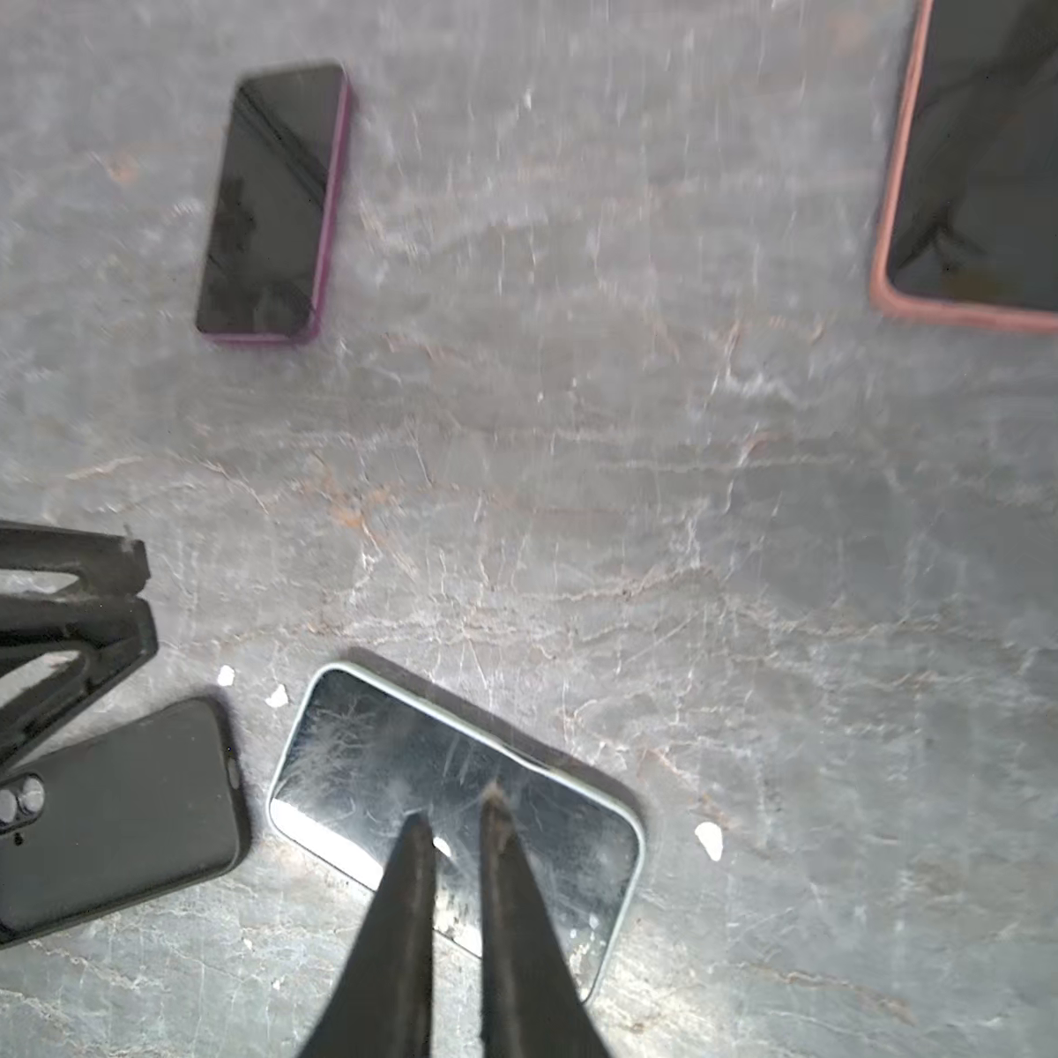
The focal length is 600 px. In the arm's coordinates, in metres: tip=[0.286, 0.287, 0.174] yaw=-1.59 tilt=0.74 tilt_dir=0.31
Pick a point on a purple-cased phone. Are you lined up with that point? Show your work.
Purple-cased phone: at (271, 205)
Where the gripper would land if it went straight down: (557, 727)
Offset right in the picture ≈ -0.139 m
Offset up in the picture ≈ 0.246 m
Picture right, in the arm's axes = (cos(yaw), sin(yaw)) = (cos(-1.59), sin(-1.59)) = (-0.019, -1.000)
Picture up, in the arm's axes = (-sin(yaw), cos(yaw)) = (1.000, -0.019)
Move = offset right · picture right + offset up · picture up = -0.139 · (-0.019, -1.000) + 0.246 · (1.000, -0.019) = (0.249, 0.134) m
Goal = tip + move = (0.286, 0.287) + (0.249, 0.134) = (0.535, 0.421) m
Length of the move = √(0.249² + 0.134²) = 0.283 m
Lined up (within 0.02 m)? 0.283 ≥ 0.02, so no
